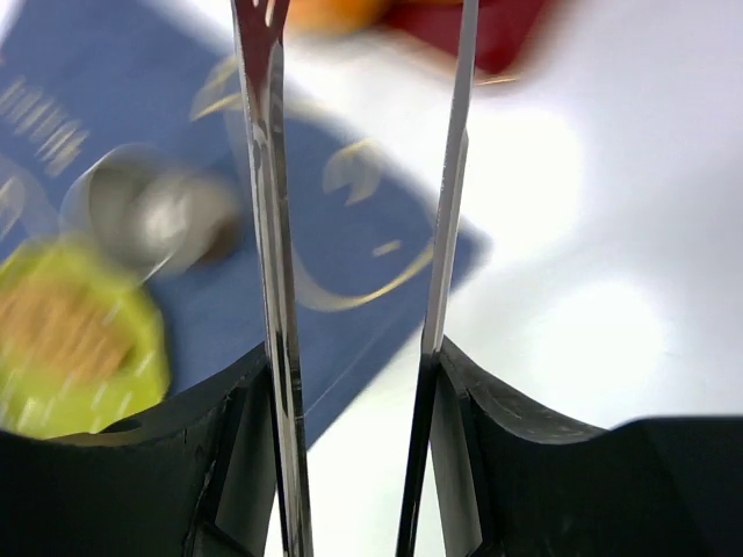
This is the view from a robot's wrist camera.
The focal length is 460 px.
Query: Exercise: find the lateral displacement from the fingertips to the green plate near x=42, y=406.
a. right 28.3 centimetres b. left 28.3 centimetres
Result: b
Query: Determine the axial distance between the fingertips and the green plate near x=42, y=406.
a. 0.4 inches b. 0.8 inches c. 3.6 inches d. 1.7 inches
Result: c
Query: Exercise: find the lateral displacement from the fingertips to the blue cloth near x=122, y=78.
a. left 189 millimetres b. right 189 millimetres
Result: a
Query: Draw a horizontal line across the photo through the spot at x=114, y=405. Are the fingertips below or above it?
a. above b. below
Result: a
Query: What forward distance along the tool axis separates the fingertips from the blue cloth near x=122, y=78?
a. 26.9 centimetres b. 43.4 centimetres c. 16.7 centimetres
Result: a
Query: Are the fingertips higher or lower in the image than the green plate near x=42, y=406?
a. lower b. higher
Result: b
